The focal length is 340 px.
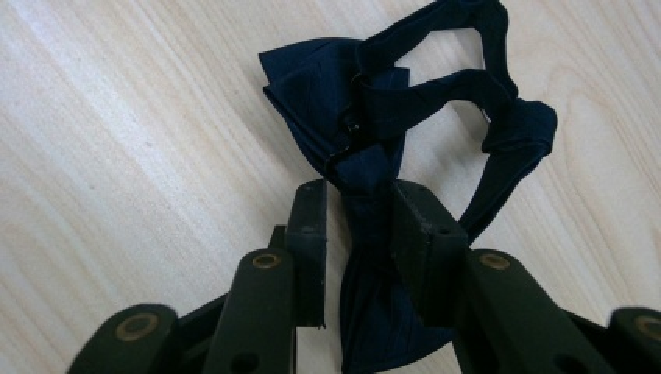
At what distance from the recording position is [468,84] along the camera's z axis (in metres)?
0.100

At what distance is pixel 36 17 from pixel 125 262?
0.267 ft

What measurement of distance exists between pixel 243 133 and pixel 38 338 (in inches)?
3.70

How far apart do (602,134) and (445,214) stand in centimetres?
10.7

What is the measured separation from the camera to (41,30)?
0.345 ft

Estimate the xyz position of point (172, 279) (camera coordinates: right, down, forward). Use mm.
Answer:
(-53, 31, 115)

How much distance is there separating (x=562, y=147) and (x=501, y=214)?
0.038 metres

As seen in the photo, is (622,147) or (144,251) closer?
(144,251)

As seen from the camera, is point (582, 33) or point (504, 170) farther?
point (582, 33)

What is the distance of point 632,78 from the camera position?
0.455ft

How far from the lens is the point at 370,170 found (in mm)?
92

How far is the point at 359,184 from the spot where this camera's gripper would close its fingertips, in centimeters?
2.2

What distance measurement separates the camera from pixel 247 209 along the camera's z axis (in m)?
0.118

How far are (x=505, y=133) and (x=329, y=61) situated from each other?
5.4 cm

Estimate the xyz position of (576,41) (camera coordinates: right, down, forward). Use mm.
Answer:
(99, -59, 134)

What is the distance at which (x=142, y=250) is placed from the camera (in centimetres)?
11.3

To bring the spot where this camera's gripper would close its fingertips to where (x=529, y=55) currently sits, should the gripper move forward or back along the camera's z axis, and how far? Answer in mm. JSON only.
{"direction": "forward", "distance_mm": 19}

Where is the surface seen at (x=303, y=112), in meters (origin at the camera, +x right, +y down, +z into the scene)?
(-0.007, -0.020, 0.092)

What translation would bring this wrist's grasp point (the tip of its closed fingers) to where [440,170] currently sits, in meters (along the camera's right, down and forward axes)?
(0.033, -0.015, 0.016)

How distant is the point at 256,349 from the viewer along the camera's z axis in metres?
0.049

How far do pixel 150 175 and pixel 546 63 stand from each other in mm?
154

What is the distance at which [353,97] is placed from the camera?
9.6 centimetres

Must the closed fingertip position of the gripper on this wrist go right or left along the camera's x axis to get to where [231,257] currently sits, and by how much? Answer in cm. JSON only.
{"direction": "left", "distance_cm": 4.3}

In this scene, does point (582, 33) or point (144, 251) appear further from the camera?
point (582, 33)

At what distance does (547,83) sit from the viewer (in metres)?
0.133
